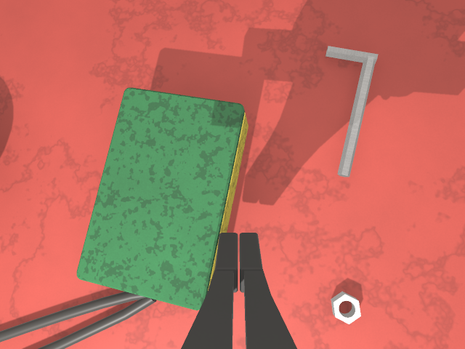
Q: Looking down the gripper's axis, how far ahead of the tips is the hex key near <357, 104>? Tell me briefly.
A: Something like 42 mm.
Q: L/R offset to the nut near <352, 313> from the tips? Tell me briefly.
A: Something like 59 mm to the right.
Q: What forward advance puts the fingertips level with the sponge near <165, 196>? Tell me briefly.
A: Roughly 8 mm ahead of the tips.
Q: i need the depth for the nut near <352, 313>
Tell me briefly.
A: Depth: 156 mm.
Q: Sideways, where's the hex key near <357, 104> compared to the fingertips? Tell me briefly.
A: Roughly 68 mm to the right.
Q: Which is closer to the manipulator's fingertips, point <361, 137> or point <97, 3>? Tell me briefly.
A: It would be point <361, 137>.
